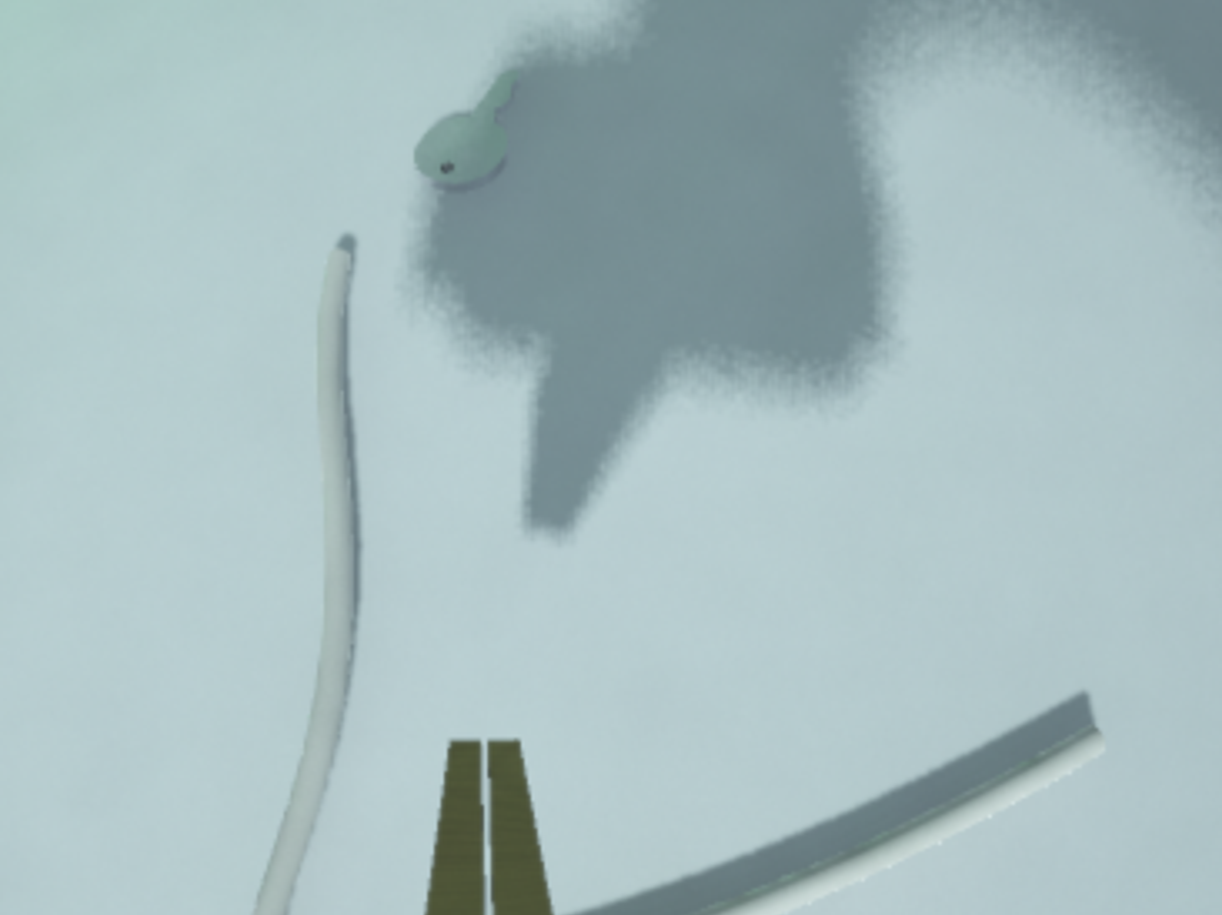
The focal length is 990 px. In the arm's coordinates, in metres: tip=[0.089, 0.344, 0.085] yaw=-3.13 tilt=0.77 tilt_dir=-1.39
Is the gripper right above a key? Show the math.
Key: pixel (469, 141)
Spot straight below the gripper: (526, 825)
Offset right in the picture ≈ -0.008 m
Offset up in the picture ≈ 0.174 m
Picture right, in the arm's axes = (cos(yaw), sin(yaw)) = (cos(-3.13), sin(-3.13)) = (-1.000, -0.012)
Picture up, in the arm's axes = (-sin(yaw), cos(yaw)) = (0.012, -1.000)
Move = offset right * picture right + offset up * picture up = -0.008 * (-1.000, -0.012) + 0.174 * (0.012, -1.000) = (0.010, -0.174) m
Target = tip + move = (0.089, 0.344) + (0.010, -0.174) = (0.099, 0.170) m
Length of the move = sqrt(0.010^2 + (-0.174)^2) = 0.174 m
Lined up (within 0.02 m)? 0.174 >= 0.02, so no
